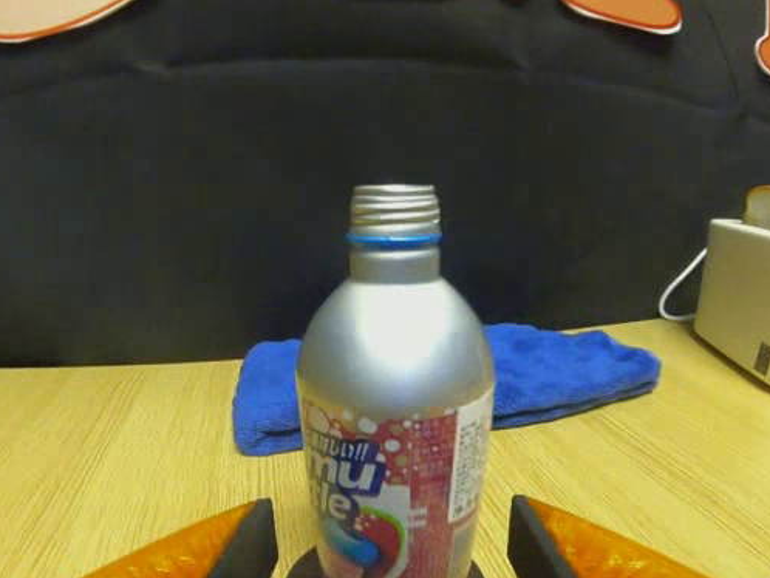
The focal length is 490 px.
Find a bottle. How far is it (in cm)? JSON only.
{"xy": [398, 377], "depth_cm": 12.9}
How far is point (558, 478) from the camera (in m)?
0.29
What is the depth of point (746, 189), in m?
0.49
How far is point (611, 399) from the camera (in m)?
0.38
